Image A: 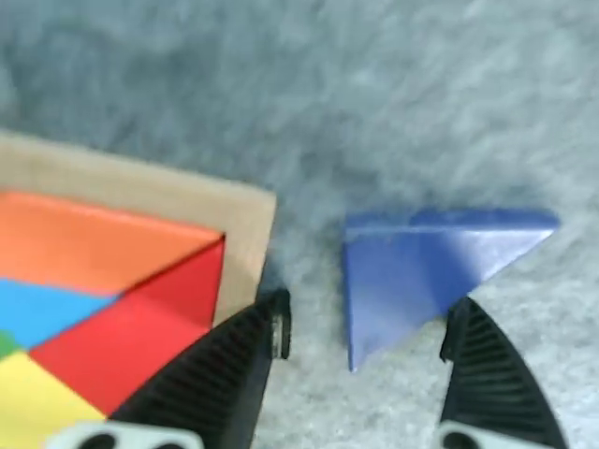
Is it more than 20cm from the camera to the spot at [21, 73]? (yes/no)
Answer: No.
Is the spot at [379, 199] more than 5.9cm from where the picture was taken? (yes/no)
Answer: Yes.
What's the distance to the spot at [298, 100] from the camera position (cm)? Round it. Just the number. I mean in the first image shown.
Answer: 9
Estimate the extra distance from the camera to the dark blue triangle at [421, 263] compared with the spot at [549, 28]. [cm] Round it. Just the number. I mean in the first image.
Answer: 2
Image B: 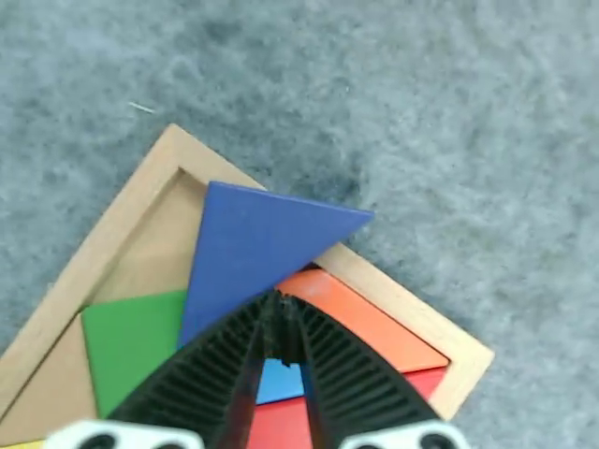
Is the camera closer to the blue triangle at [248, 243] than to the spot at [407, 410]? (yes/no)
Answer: No.
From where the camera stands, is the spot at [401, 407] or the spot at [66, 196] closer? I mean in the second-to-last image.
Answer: spot at [66, 196]
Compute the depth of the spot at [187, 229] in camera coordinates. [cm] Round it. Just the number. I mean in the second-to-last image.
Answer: 10
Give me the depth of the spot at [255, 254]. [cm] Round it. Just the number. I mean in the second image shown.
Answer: 12
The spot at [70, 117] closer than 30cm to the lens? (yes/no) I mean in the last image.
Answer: Yes.
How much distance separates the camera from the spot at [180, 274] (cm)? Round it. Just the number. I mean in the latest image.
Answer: 13
